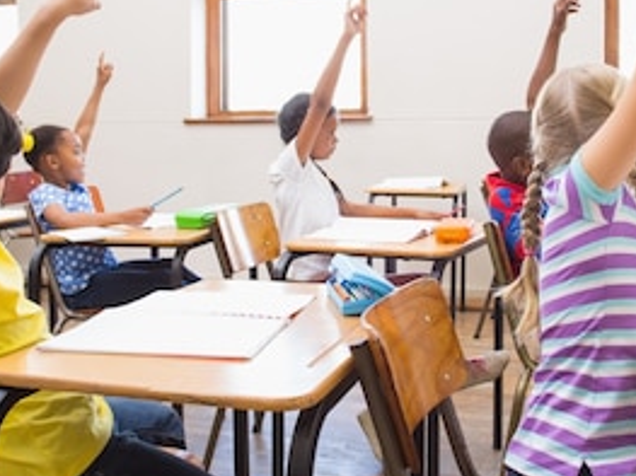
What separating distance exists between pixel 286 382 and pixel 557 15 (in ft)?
6.59

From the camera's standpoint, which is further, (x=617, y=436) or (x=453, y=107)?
(x=453, y=107)

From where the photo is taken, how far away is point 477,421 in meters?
2.98

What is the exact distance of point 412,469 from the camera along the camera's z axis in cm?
118

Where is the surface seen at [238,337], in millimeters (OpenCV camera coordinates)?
(-116, 143, 1322)

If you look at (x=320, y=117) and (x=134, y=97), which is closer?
(x=320, y=117)

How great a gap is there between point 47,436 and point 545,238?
746 millimetres

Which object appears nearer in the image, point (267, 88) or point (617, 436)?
point (617, 436)

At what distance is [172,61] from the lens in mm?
5260

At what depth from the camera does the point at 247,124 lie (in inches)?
204

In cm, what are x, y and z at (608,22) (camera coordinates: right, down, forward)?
(153, -113, 451)

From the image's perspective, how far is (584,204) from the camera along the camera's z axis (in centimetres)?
111

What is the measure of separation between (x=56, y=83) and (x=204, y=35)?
1.01 meters

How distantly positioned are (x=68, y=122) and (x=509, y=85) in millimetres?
2723

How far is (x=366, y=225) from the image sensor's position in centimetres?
290

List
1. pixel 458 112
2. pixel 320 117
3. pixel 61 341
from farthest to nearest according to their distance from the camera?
pixel 458 112, pixel 320 117, pixel 61 341

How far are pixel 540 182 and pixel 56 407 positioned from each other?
0.78 metres

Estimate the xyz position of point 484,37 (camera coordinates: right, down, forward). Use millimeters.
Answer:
(903, -1085, 4663)

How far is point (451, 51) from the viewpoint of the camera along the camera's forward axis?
473 cm

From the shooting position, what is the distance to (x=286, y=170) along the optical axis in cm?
310

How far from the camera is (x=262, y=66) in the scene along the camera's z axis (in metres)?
5.31

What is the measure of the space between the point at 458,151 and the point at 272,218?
228 cm

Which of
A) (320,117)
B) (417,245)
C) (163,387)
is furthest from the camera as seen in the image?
(320,117)
